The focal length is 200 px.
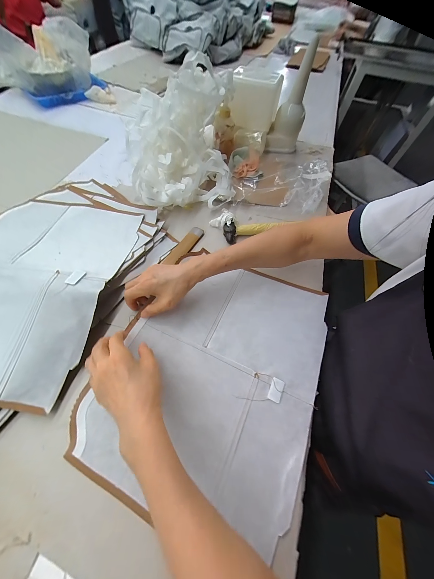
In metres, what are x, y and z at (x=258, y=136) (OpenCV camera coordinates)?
(0.124, -0.461, 0.602)

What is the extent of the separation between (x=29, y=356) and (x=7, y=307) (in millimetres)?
99

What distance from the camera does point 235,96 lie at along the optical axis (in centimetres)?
51.8

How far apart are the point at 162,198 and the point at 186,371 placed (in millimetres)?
382

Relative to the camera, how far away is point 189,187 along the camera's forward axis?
489 millimetres

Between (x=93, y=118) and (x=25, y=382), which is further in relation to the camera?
(x=93, y=118)

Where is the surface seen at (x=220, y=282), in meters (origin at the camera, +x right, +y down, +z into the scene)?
(0.006, -0.015, 0.410)

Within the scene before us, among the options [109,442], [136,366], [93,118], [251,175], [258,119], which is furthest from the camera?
[93,118]

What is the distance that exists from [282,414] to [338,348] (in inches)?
6.43

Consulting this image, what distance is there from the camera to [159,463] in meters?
0.19

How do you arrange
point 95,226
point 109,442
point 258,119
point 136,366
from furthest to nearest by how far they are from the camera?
point 258,119 > point 95,226 > point 109,442 > point 136,366

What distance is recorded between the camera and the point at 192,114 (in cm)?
52.4

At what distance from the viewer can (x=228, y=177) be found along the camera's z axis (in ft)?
1.71

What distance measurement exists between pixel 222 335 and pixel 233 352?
1.33 inches

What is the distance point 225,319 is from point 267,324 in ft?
0.25

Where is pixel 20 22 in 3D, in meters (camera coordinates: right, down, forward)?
(-1.438, -1.950, 1.460)

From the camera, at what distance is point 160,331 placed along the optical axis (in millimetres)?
353

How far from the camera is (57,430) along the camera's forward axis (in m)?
0.28

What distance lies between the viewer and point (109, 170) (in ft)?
1.91

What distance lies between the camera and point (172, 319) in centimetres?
36.8

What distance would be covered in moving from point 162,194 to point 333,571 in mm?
759

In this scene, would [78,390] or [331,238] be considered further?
[331,238]

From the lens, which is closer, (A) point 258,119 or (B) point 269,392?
(B) point 269,392
